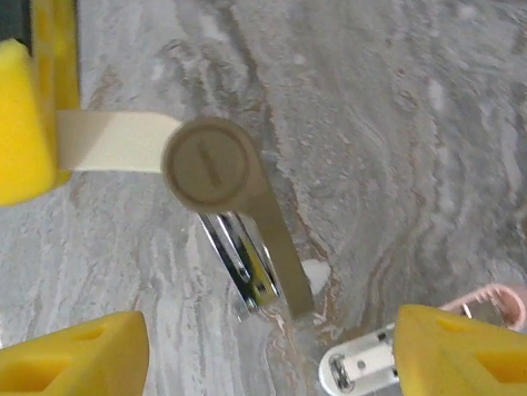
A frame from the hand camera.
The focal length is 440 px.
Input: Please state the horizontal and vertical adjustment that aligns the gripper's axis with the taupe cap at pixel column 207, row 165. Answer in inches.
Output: Left by 0.6 inches / up by 0.9 inches
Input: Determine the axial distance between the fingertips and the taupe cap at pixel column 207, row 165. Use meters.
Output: 0.031 meters
